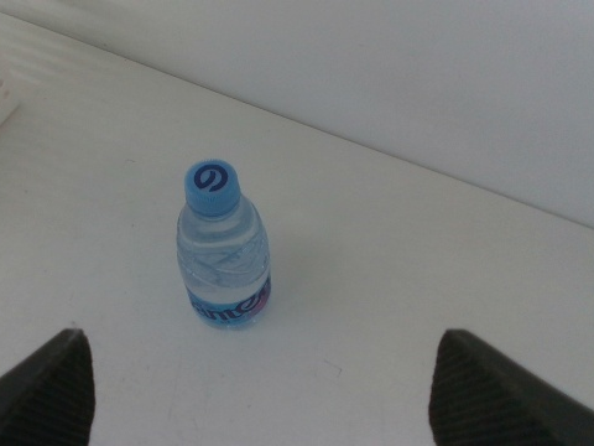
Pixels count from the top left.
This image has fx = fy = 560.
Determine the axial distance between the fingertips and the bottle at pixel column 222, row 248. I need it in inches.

It's 8.5 in.

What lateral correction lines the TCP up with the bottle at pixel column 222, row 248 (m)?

Maybe 0.012 m left.

